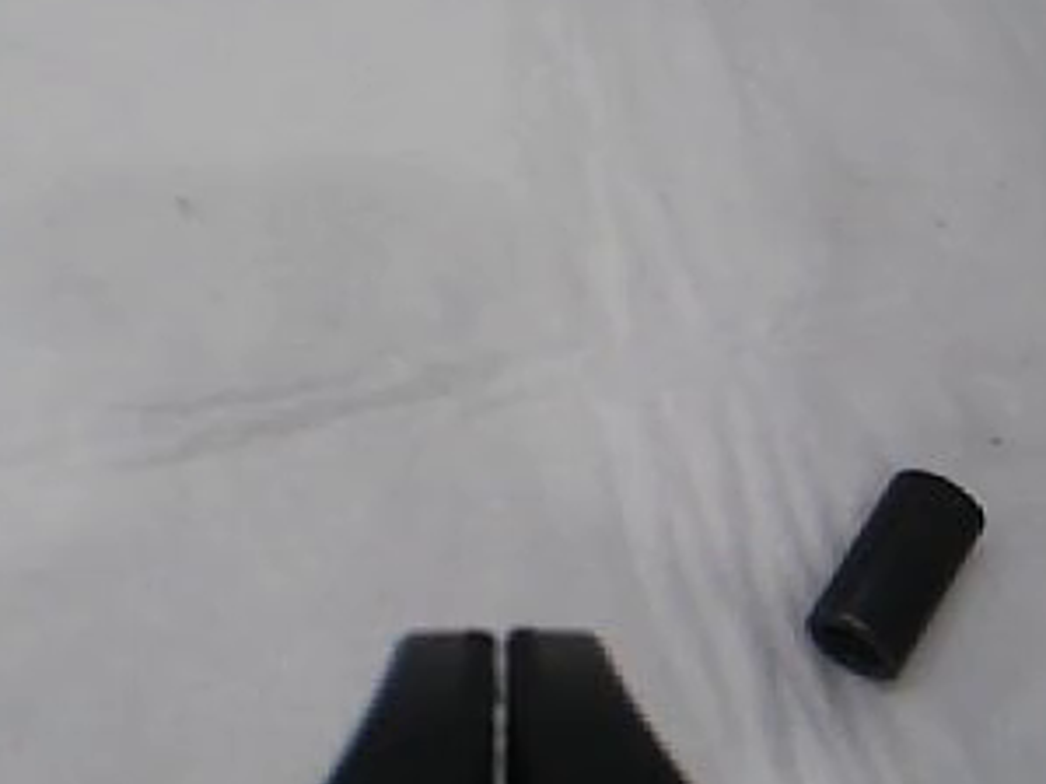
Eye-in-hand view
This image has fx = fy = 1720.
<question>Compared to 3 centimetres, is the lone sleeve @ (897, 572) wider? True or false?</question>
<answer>false</answer>
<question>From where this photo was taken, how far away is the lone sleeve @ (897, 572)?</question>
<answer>29.1 centimetres</answer>
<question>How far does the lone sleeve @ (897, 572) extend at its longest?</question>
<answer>3.6 centimetres</answer>
